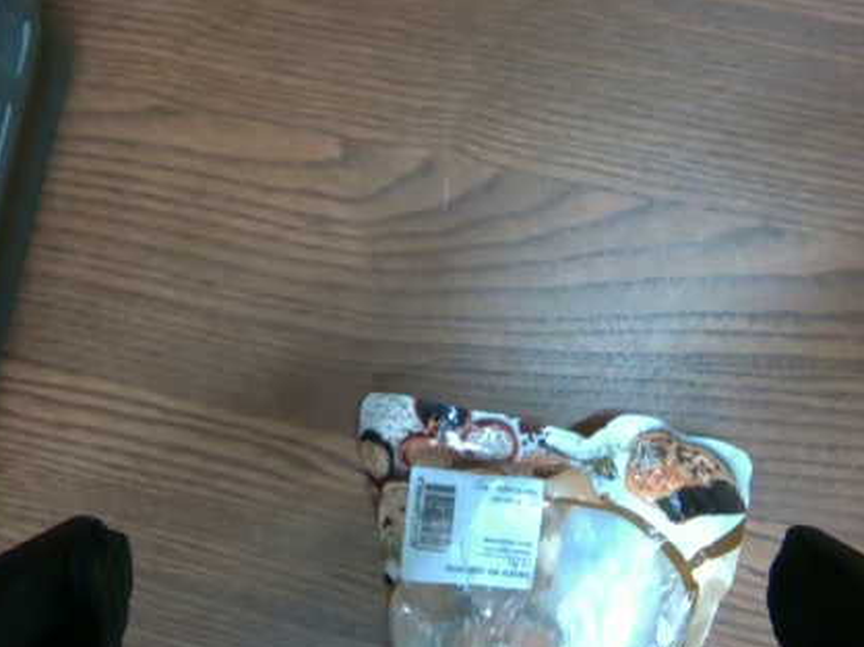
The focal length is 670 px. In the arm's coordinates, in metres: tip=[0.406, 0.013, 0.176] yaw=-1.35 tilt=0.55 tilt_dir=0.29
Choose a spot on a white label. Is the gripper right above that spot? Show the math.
White label: at (472, 511)
Spot straight below the gripper: (457, 450)
Error right in the image ≈ 0.006 m
Error up in the image ≈ -0.021 m
Image right, in the arm's axes = (cos(yaw), sin(yaw)) = (cos(-1.35), sin(-1.35)) = (0.219, -0.976)
Image up, in the arm's axes = (-sin(yaw), cos(yaw)) = (0.976, 0.219)
Move = error right * image right + error up * image up = 0.006 * (0.219, -0.976) + (-0.021) * (0.976, 0.219) = (-0.019, -0.010) m
New position = tip + move = (0.406, 0.013) + (-0.019, -0.010) = (0.387, 0.003) m
Length of the move = sqrt((-0.019)^2 + (-0.010)^2) = 0.021 m
Lined up (within 0.02 m)? 0.021 >= 0.02, so no
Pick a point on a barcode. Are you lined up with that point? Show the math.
Barcode: at (435, 493)
Spot straight below the gripper: (457, 450)
Error right in the image ≈ -0.007 m
Error up in the image ≈ -0.015 m
Image right, in the arm's axes = (cos(yaw), sin(yaw)) = (cos(-1.35), sin(-1.35)) = (0.219, -0.976)
Image up, in the arm's axes = (-sin(yaw), cos(yaw)) = (0.976, 0.219)
Move = error right * image right + error up * image up = -0.007 * (0.219, -0.976) + (-0.015) * (0.976, 0.219) = (-0.016, 0.004) m
New position = tip + move = (0.406, 0.013) + (-0.016, 0.004) = (0.390, 0.017) m
Length of the move = sqrt((-0.016)^2 + 0.004^2) = 0.016 m
Lined up (within 0.02 m)? 0.016 < 0.02, so yes
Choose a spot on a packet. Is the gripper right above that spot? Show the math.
Packet: at (559, 534)
Spot straight below the gripper: (457, 450)
Error right in the image ≈ 0.038 m
Error up in the image ≈ -0.029 m
Image right, in the arm's axes = (cos(yaw), sin(yaw)) = (cos(-1.35), sin(-1.35)) = (0.219, -0.976)
Image up, in the arm's axes = (-sin(yaw), cos(yaw)) = (0.976, 0.219)
Move = error right * image right + error up * image up = 0.038 * (0.219, -0.976) + (-0.029) * (0.976, 0.219) = (-0.020, -0.043) m
New position = tip + move = (0.406, 0.013) + (-0.020, -0.043) = (0.386, -0.030) m
Length of the move = sqrt((-0.020)^2 + (-0.043)^2) = 0.047 m
Lined up (within 0.02 m)? 0.047 >= 0.02, so no
